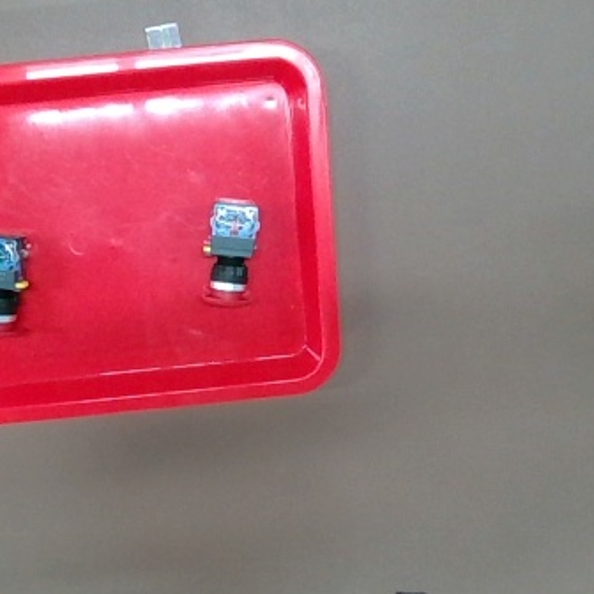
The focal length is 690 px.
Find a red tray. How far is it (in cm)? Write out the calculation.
Pixel: (103, 156)
Edges: (88, 59), (122, 409)
Span in pixels = sqrt((122 - 88)^2 + (409 - 59)^2) = 352 px
Physical span ≈ 25.8 cm
Depth = focal length * physical span / span in pixels = 690 * 25.8 / 352 = 50.6 cm
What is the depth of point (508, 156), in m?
0.532
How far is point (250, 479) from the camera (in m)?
0.591
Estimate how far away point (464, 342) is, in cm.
56.9
